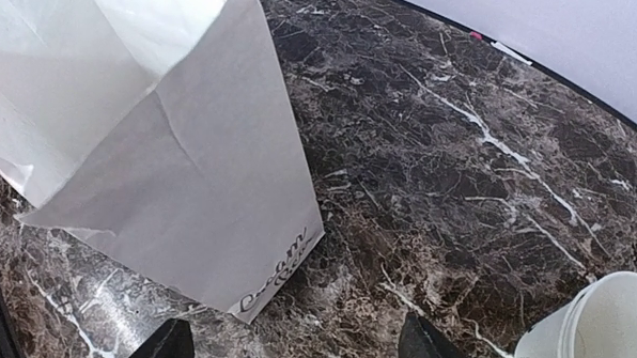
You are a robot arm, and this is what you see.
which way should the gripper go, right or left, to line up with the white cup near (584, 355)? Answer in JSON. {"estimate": "right"}
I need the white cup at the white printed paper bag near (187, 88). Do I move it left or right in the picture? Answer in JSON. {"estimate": "left"}
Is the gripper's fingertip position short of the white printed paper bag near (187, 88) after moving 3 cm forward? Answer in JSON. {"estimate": true}
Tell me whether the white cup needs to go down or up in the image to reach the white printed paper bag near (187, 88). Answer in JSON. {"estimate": "up"}
